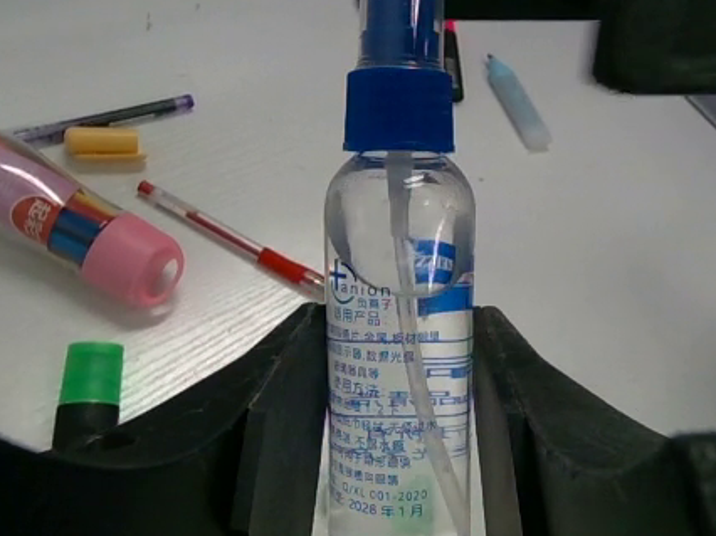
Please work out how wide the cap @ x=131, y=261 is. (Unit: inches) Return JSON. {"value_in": 1.8}
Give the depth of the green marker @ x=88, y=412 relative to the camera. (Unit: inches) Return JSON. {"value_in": 11.9}
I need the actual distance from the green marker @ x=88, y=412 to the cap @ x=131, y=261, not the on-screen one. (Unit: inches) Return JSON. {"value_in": 3.0}
